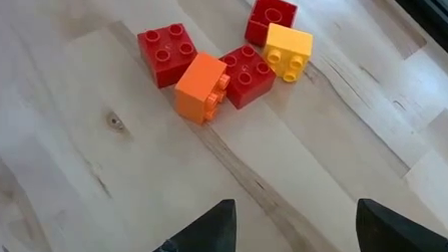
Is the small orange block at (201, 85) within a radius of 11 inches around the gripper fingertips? Yes
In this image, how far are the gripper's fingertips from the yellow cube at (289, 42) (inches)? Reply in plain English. Straight-line range from the fingertips to the yellow cube at (289, 42): 5.9 inches.
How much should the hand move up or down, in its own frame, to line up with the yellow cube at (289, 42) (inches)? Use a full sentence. The gripper's vertical error to the yellow cube at (289, 42), expressed in its own frame, is 2.1 inches up.
